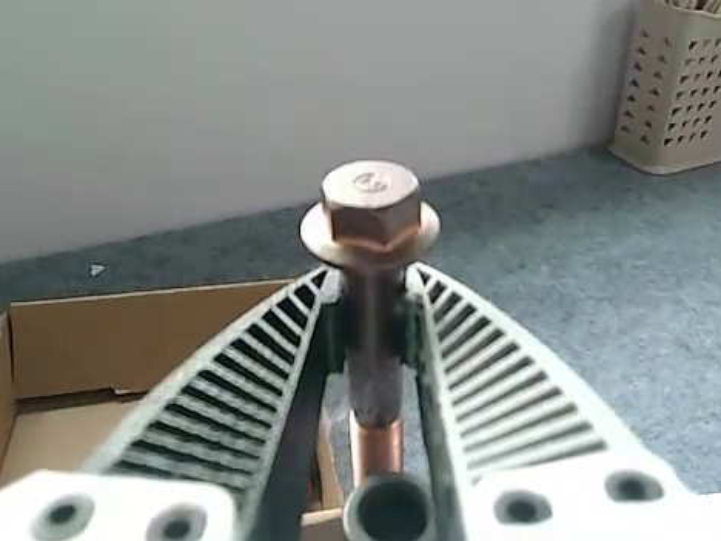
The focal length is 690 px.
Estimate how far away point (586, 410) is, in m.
0.089
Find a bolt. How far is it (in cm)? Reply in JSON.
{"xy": [370, 196], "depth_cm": 11.1}
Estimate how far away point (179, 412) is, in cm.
9.3
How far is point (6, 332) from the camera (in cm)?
35.5
